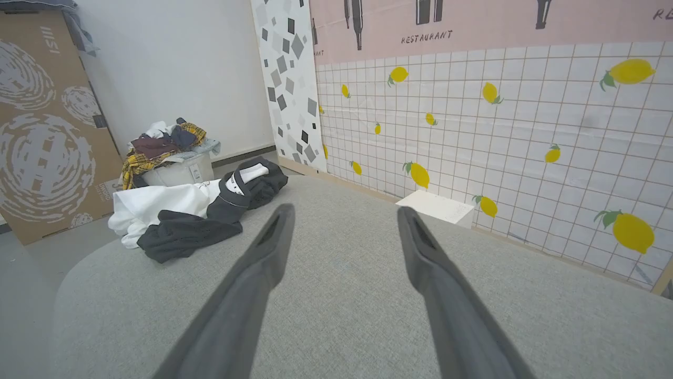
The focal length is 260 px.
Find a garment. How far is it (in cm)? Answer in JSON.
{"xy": [185, 232], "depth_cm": 37.5}
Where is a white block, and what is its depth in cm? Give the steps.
Position in the image: (447, 209)
Edge pixels: (406, 197), (472, 217)
Span in the image = √((472 − 406)² + (217 − 197)²) = 69 px
Actual span ≈ 21.8 cm
Distance = focal length × actual span ÷ span in the image = 260 × 21.8 ÷ 69 = 82.1 cm
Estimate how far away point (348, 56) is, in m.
1.009
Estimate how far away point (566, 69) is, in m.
0.556
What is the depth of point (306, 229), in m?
0.402
